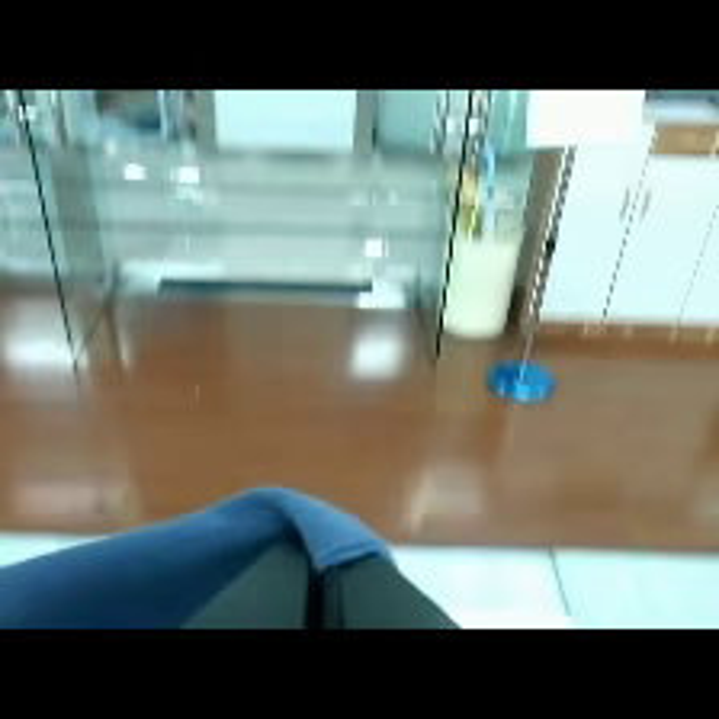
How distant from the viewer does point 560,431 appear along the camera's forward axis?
1.17 metres

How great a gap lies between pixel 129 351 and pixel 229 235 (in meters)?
0.31

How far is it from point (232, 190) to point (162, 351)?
1.104 feet

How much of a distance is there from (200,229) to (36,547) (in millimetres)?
729

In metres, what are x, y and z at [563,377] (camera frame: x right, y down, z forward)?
(0.444, -0.039, 1.301)

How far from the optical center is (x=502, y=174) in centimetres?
126.3

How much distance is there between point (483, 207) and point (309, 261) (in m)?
0.36

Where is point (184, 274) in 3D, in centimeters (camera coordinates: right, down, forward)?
(-25.9, -25.4, 149.4)

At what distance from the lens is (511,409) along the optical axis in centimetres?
121.6

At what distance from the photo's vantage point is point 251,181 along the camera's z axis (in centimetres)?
137.7

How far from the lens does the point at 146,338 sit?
1359 millimetres

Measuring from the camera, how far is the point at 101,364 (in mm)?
1284

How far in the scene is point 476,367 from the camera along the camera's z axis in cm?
131.9

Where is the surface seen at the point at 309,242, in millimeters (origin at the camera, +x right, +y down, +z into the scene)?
(-5, -309, 1443)

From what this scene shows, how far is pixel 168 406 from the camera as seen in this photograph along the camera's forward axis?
3.905 feet

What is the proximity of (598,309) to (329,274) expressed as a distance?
0.53m

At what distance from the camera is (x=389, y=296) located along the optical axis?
1496mm

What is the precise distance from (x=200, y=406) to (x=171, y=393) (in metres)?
0.06
